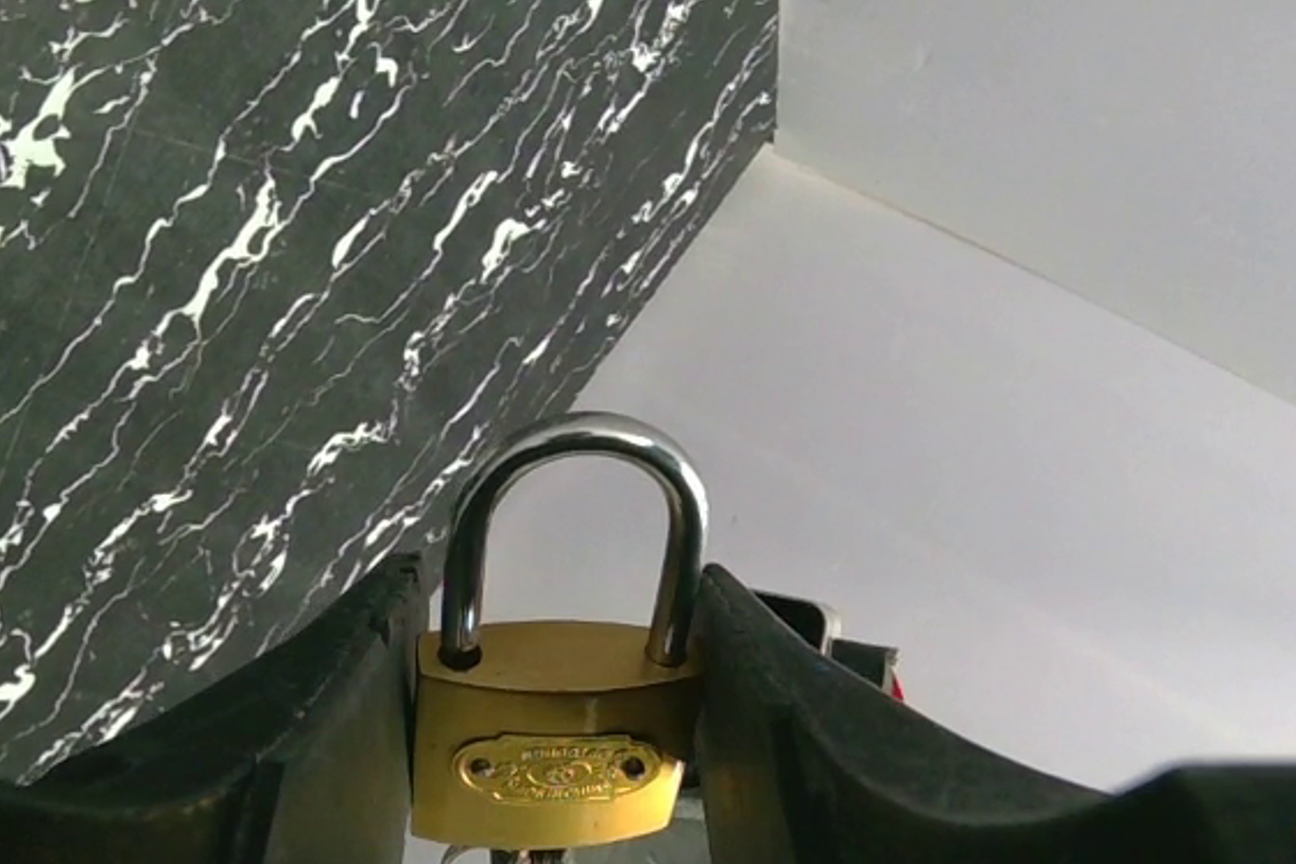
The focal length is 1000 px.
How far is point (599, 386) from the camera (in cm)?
81.2
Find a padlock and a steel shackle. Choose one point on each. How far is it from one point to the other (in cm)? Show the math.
Padlock: pixel (550, 701), depth ≈ 12.7 cm
Steel shackle: pixel (592, 433), depth ≈ 11.8 cm
Offset across the image ≈ 3.4 cm
Depth offset = 12.7 − 11.8 = 0.9 cm
Distance = √(offset across the image² + depth offset²) = √(3.4² + 0.9²) = 3.5 cm
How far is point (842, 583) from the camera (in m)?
0.733
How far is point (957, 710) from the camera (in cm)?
69.2
